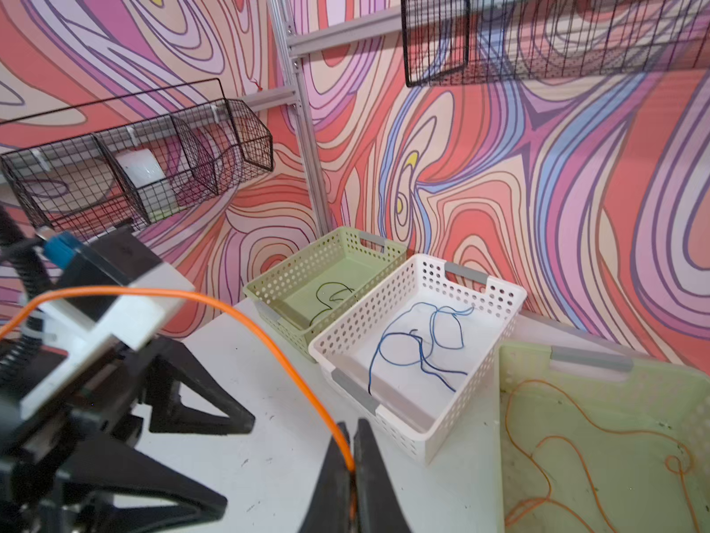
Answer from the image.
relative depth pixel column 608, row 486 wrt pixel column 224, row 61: -10.7 in
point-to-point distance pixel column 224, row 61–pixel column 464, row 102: 19.0 in
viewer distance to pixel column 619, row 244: 17.3 in
